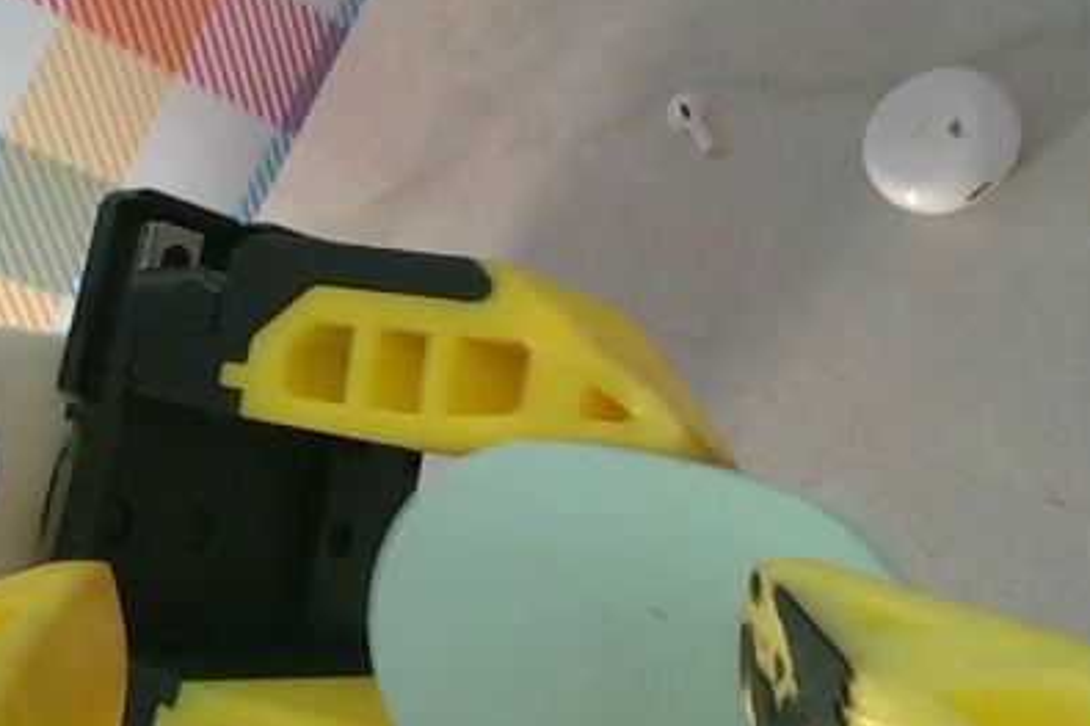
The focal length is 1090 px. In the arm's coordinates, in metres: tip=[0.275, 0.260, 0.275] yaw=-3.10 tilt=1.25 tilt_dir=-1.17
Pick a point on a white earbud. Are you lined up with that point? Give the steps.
White earbud: at (691, 120)
Where the gripper would land if lowered straight down: (620, 667)
Offset right in the image: about -0.101 m, after correcting for the viewing angle (in raw pixels, the point is right of the landing spot)
Offset up in the image: about 0.269 m
Image right, in the arm's axes = (cos(yaw), sin(yaw)) = (cos(-3.10), sin(-3.10)) = (-0.999, -0.042)
Image up, in the arm's axes = (-sin(yaw), cos(yaw)) = (0.042, -0.999)
Move = offset right * image right + offset up * image up = -0.101 * (-0.999, -0.042) + 0.269 * (0.042, -0.999) = (0.112, -0.264) m
New position = tip + move = (0.275, 0.260) + (0.112, -0.264) = (0.387, -0.004) m
Length of the move = sqrt(0.112^2 + (-0.264)^2) = 0.287 m
Lined up (within 0.02 m)? 0.287 >= 0.02, so no
